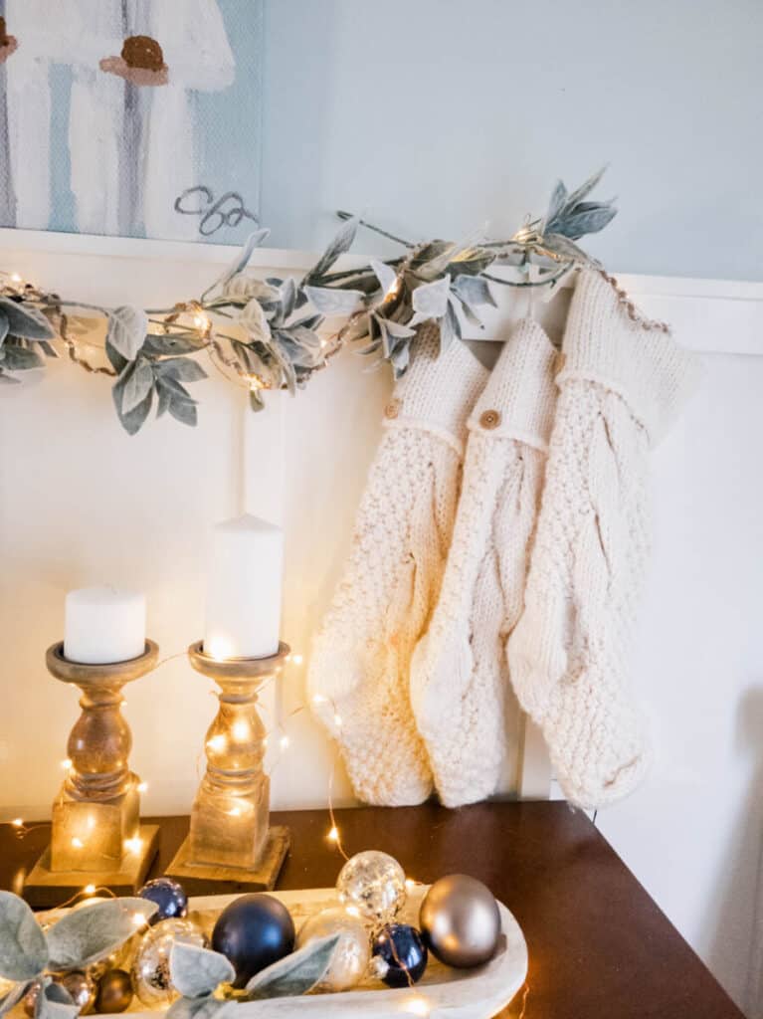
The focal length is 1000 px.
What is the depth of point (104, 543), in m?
1.008
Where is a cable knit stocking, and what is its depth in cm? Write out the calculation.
Pixel: (594, 543)
Edges: (574, 800), (610, 283)
Size in the image = √((610 - 574)² + (800 - 283)²) = 518 px
Real size ≈ 49.9 cm
Distance from the camera = focal length × real size / size in the image = 1000 × 49.9 / 518 = 96.3 cm
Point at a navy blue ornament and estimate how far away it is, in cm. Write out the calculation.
Pixel: (254, 934)
Edges: (234, 985), (274, 898)
Size in the image = √((274 - 234)² + (985 - 898)²) = 96 px
Real size ≈ 7.4 cm
Distance from the camera = focal length × real size / size in the image = 1000 × 7.4 / 96 = 77.1 cm
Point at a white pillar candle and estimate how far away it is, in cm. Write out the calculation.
Pixel: (245, 590)
Edges: (239, 657), (251, 516)
Size in the image = √((251 - 239)² + (657 - 516)²) = 142 px
Real size ≈ 12.5 cm
Distance from the camera = focal length × real size / size in the image = 1000 × 12.5 / 142 = 88.0 cm
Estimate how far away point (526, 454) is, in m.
0.979
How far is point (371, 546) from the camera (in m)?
0.991
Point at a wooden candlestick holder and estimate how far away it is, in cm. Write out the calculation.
Pixel: (96, 790)
Edges: (89, 884), (107, 666)
Size in the image = √((107 - 89)² + (884 - 666)²) = 219 px
Real size ≈ 19.1 cm
Distance from the camera = focal length × real size / size in the image = 1000 × 19.1 / 219 = 87.2 cm
